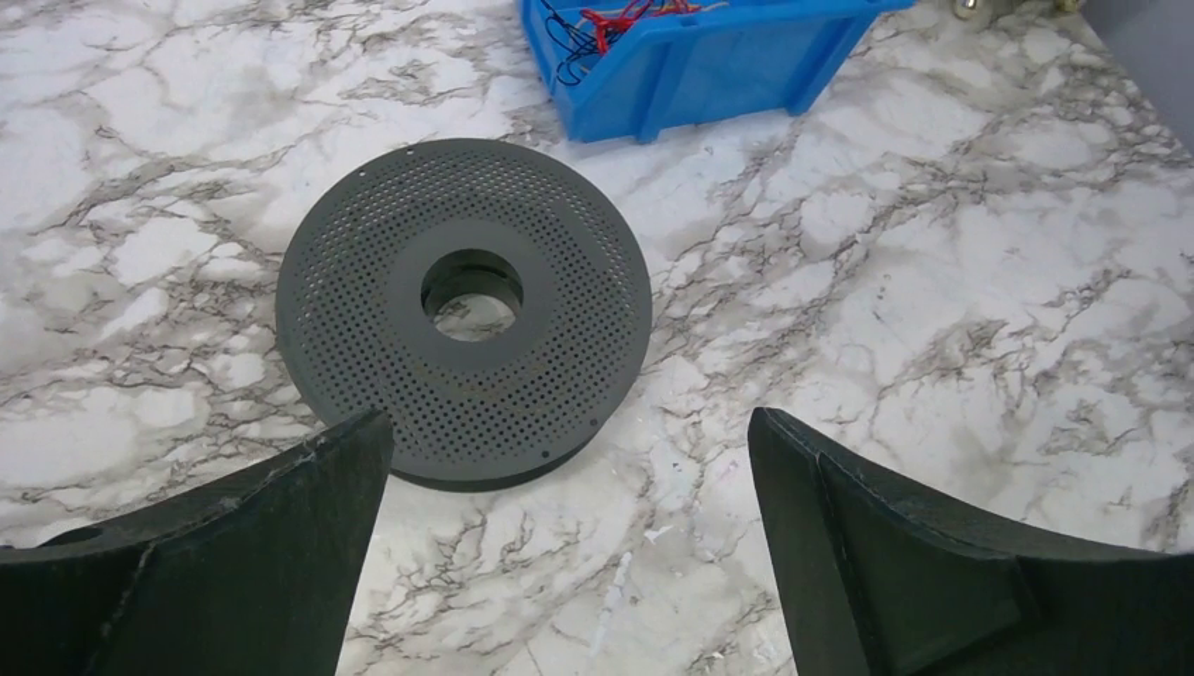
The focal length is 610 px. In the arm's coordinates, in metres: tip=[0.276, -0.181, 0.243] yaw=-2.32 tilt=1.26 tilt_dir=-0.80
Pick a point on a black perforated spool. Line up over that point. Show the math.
Black perforated spool: pixel (462, 214)
Going straight down, the gripper lands at: (520, 520)
Error right in the image ≈ -0.044 m
Error up in the image ≈ 0.159 m
Image right, in the arm's axes = (cos(yaw), sin(yaw)) = (cos(-2.32), sin(-2.32)) = (-0.681, -0.732)
Image up, in the arm's axes = (-sin(yaw), cos(yaw)) = (0.732, -0.681)
Move = error right × image right + error up × image up = -0.044 × (-0.681, -0.732) + 0.159 × (0.732, -0.681) = (0.146, -0.076) m
New position = tip + move = (0.276, -0.181) + (0.146, -0.076) = (0.422, -0.257) m
Distance to move = √(0.146² + (-0.076)²) = 0.165 m
Lined up already (within 0.02 m)? 0.165 ≥ 0.02, so no
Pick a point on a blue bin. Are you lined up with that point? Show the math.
Blue bin: pixel (735, 59)
Going straight down, the gripper lands at: (520, 520)
Error right in the image ≈ 0.128 m
Error up in the image ≈ 0.298 m
Image right, in the arm's axes = (cos(yaw), sin(yaw)) = (cos(-2.32), sin(-2.32)) = (-0.681, -0.732)
Image up, in the arm's axes = (-sin(yaw), cos(yaw)) = (0.732, -0.681)
Move = error right × image right + error up × image up = 0.128 × (-0.681, -0.732) + 0.298 × (0.732, -0.681) = (0.131, -0.297) m
New position = tip + move = (0.276, -0.181) + (0.131, -0.297) = (0.407, -0.478) m
Distance to move = √(0.131² + (-0.297)²) = 0.325 m
Lined up (within 0.02 m)? 0.325 ≥ 0.02, so no
